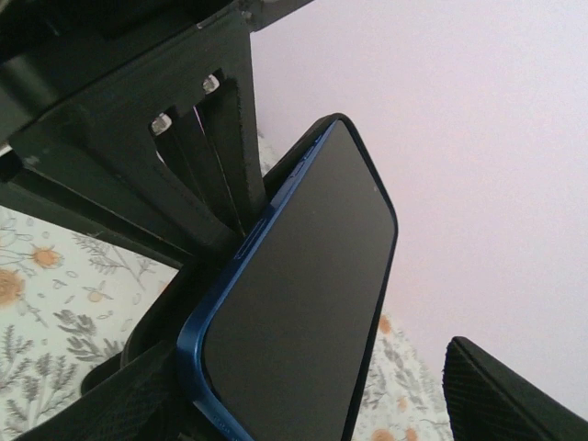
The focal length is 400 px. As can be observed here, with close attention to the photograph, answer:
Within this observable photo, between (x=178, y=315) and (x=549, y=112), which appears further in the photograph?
(x=549, y=112)

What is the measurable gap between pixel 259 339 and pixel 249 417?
0.019m

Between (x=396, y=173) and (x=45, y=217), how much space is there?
0.441 meters

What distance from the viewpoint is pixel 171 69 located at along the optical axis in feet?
0.294

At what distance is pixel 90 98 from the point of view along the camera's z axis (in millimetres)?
74

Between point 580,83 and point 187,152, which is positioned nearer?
point 187,152

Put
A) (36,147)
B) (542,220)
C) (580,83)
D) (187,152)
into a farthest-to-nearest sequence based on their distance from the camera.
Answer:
(542,220) > (580,83) > (187,152) > (36,147)

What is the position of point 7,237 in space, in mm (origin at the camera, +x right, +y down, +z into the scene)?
(-222, 13, 314)

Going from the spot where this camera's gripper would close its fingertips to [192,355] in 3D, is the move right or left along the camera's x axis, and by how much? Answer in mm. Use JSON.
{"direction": "left", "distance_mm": 28}

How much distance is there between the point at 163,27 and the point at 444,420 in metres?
0.584

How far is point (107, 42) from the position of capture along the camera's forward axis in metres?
0.078

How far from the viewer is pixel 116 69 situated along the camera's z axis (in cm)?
7.9

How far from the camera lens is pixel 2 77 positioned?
0.067 meters

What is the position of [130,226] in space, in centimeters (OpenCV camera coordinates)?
(-4.5, 0.2, 11.1)

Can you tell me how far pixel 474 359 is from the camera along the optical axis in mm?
77

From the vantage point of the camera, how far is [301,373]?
0.379 ft

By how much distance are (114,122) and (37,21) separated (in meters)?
0.022

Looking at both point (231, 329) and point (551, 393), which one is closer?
point (231, 329)

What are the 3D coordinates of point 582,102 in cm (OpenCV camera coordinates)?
(27.8, -11.4, 36.7)

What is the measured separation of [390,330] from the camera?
549mm

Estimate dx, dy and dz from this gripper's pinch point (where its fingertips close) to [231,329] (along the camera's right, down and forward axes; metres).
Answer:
(-0.021, -0.008, 0.003)

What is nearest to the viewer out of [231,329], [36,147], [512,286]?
[36,147]

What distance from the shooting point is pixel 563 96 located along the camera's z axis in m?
0.374

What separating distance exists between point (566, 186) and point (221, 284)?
425 millimetres

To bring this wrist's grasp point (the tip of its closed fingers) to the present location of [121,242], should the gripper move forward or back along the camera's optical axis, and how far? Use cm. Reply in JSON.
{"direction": "forward", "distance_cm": 2.0}

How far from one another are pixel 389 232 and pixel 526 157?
0.299m

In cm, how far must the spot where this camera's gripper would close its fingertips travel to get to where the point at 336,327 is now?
4.4
